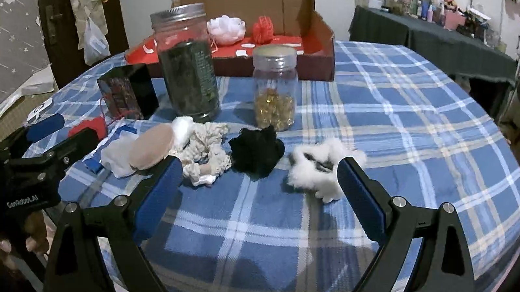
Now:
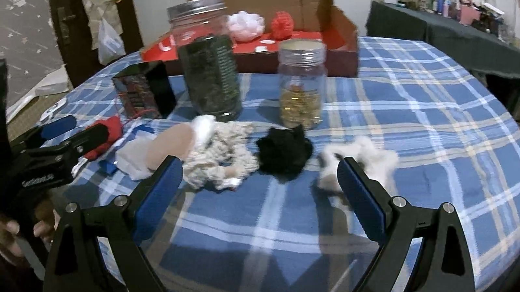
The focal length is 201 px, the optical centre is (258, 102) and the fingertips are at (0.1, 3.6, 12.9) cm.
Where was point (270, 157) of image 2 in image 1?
[243, 156]
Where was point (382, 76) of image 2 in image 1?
[358, 80]
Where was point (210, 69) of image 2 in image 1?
[188, 73]
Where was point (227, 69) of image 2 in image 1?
[205, 73]
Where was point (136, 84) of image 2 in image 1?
[120, 86]
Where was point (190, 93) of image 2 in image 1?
[171, 95]
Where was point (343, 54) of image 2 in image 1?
[320, 58]
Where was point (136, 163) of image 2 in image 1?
[119, 161]
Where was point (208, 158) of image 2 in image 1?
[186, 156]
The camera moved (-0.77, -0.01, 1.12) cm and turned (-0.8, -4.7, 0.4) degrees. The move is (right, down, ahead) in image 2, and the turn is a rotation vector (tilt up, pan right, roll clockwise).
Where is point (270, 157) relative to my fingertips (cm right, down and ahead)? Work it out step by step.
Same point in image 1: (243, 156)
Lens distortion: too large to triangulate
Depth ≈ 14.5 cm
Right of the camera = (x − centre x) × depth / focal length = (270 − 258) × 14.5 / 201 = 0.9 cm
Down from the camera = (y − centre y) × depth / focal length = (157 − 102) × 14.5 / 201 = 4.0 cm
Offset = (right, down, depth) − fingertips = (0.9, 4.0, 14.5) − (0.1, 3.6, 12.9) = (0.8, 0.4, 1.6) cm
If I closed now, would that point be between the fingertips? maybe
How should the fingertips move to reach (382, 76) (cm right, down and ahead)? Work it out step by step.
Same point in image 1: (358, 80)
Lens distortion: too large to triangulate
Depth ≈ 25.4 cm
Right of the camera ≈ 18.3 cm
Down from the camera ≈ -3.8 cm
Offset = (right, down, depth) − fingertips = (18.3, -3.8, 25.4) − (0.1, 3.6, 12.9) = (18.2, -7.4, 12.5) cm
If I closed now, would that point be between the fingertips? no
